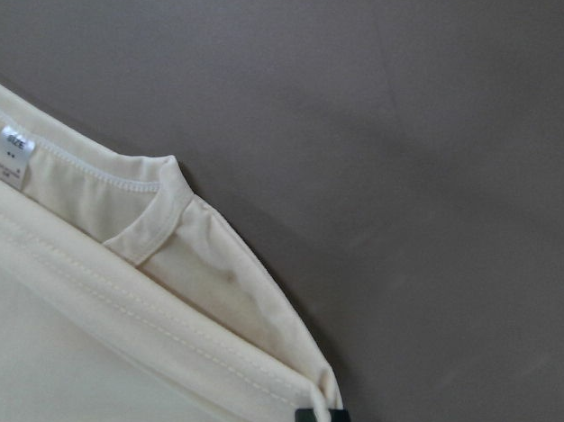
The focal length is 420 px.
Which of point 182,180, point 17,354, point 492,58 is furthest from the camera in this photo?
point 17,354

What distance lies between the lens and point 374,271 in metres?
0.175

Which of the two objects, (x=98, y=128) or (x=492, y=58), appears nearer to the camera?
(x=492, y=58)

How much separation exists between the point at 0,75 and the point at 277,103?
140 mm

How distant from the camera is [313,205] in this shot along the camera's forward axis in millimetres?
178

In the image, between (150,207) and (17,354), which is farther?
(17,354)

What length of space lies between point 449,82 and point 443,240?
0.207 feet

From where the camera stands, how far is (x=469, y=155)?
0.164 meters

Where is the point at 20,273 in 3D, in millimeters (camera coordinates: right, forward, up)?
(-127, 204, -30)

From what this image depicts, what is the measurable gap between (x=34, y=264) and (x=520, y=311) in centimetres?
21.5

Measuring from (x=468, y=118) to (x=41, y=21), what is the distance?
0.198 m

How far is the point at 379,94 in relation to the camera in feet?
0.554

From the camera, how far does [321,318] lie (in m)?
0.181

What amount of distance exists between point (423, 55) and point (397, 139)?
0.034 meters

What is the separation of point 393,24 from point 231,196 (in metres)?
0.098

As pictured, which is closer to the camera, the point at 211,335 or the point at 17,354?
the point at 211,335

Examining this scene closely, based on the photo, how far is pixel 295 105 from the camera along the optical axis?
176 mm

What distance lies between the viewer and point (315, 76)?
6.82 inches

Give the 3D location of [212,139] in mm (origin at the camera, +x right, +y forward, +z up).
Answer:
(-31, 185, 32)

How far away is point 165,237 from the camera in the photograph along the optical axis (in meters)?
0.189

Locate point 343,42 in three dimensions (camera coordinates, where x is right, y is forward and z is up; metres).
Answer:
(0.025, 0.170, 0.069)

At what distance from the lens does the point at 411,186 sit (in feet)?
0.554

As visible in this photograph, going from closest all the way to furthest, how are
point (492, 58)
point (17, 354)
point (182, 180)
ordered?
point (492, 58) → point (182, 180) → point (17, 354)
